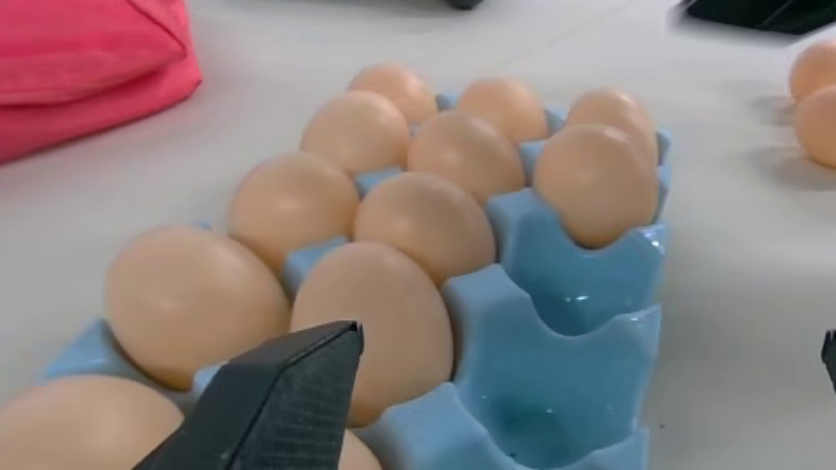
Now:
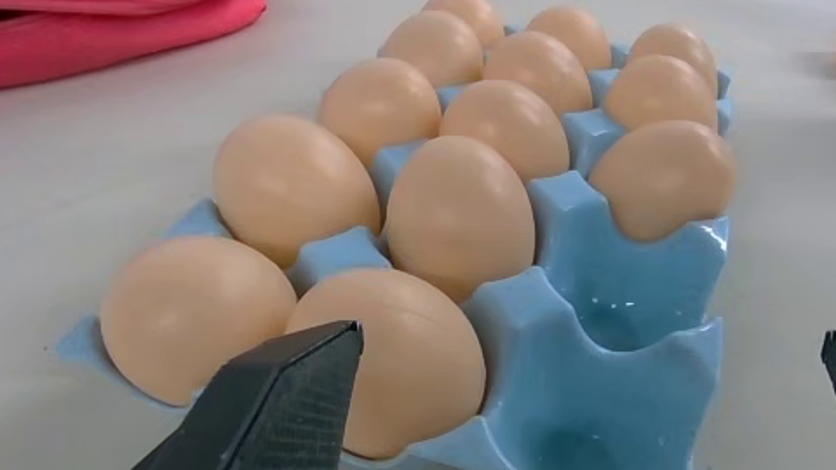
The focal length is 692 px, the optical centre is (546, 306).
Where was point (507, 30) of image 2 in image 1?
[440, 101]
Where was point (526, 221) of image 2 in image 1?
[440, 331]
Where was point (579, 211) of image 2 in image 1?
[499, 311]
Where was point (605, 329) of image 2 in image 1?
[533, 433]
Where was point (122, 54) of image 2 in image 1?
[43, 141]
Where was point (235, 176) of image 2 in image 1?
[128, 297]
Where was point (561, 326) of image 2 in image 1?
[472, 449]
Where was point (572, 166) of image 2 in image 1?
[497, 258]
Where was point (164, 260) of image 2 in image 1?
[31, 411]
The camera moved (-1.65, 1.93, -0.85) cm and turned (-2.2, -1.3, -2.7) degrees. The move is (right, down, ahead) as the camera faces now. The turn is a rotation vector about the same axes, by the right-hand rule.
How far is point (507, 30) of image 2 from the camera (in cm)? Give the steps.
In image 1: (440, 101)
Lens distortion: small
With the camera's turn undone = (440, 101) rotated by (2.2, 1.3, 2.7) degrees = (465, 68)
Shift in x = 465 - 507 = -42 px
Pixels from centre = 465 - 546 = -81 px
Depth = (focal length * move right - pixels from centre * move ahead) / shift = (692 * (-1.65) - (-81) * (-0.85)) / (-42) = (-1141.8 - 68.85) / (-42) = -1210.65 / (-42) = 28.8 cm
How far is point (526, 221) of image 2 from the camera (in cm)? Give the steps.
In image 1: (440, 331)
Lens distortion: small
With the camera's turn undone = (440, 331) rotated by (2.2, 1.3, 2.7) degrees = (456, 300)
Shift in y = 300 - 221 = 79 px
Pixels from centre = 300 - 306 = -6 px
Depth = (focal length * move down - pixels from centre * move ahead) / shift = (692 * 1.93 - (-6) * (-0.85)) / 79 = (1335.56 - 5.1) / 79 = 1330.46 / 79 = 16.8 cm
